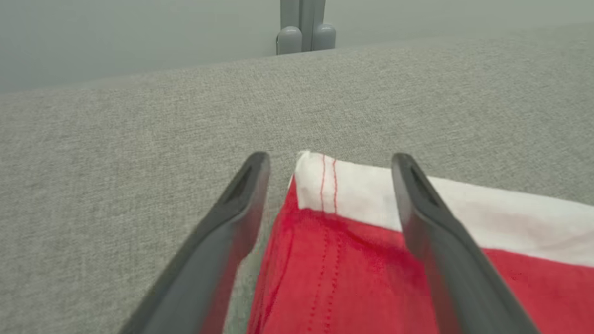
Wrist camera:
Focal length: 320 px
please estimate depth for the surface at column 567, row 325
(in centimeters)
11.1 cm

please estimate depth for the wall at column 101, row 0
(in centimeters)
39.4 cm

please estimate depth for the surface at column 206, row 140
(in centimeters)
16.9 cm

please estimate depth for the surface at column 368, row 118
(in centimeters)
18.4 cm

